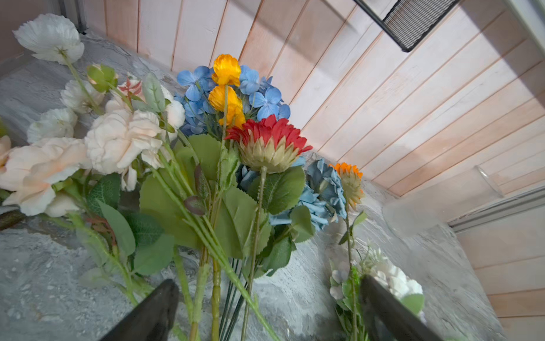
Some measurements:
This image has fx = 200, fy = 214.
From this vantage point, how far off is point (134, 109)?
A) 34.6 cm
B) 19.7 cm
B) 19.7 cm
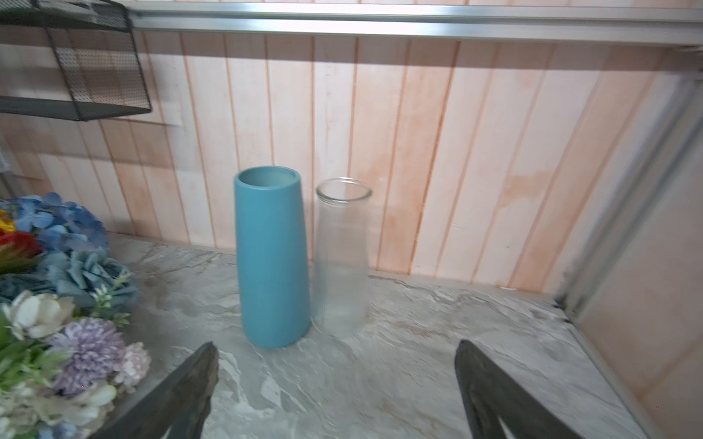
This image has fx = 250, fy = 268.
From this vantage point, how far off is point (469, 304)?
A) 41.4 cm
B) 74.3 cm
A) 41.4 cm
